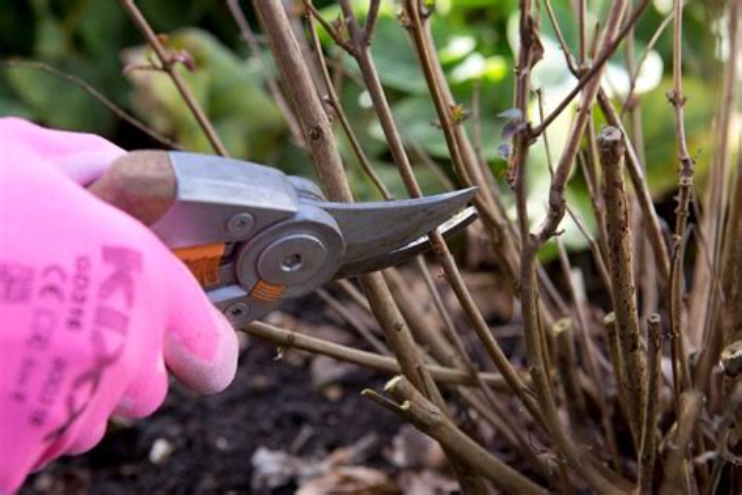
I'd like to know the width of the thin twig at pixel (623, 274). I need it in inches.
Close to 0.4 inches.
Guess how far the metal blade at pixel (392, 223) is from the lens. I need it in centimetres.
About 73.4 centimetres from the camera.
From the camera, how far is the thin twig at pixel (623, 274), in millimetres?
Roughly 783 millimetres from the viewpoint.
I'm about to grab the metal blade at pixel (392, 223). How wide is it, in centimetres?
About 2.0 centimetres across.
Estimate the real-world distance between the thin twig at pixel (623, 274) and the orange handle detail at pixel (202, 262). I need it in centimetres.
Just about 19.1 centimetres.
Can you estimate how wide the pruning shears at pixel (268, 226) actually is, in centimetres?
Something like 5.7 centimetres.
